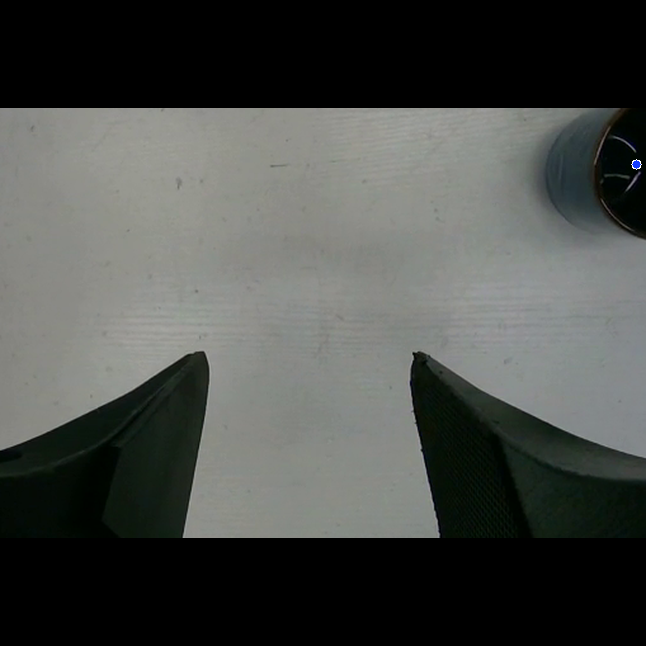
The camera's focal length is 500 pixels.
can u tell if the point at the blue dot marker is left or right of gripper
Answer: right
